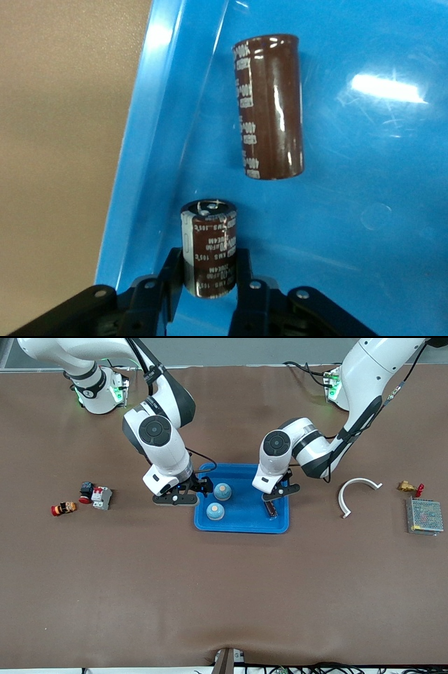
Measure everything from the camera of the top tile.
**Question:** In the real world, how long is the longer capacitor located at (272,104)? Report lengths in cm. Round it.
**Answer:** 6 centimetres.

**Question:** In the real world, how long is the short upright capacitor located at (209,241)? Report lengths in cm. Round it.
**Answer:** 5 centimetres.

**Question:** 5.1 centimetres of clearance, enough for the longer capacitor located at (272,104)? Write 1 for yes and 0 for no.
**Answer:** 1

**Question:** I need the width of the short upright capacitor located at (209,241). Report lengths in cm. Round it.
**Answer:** 3 centimetres.

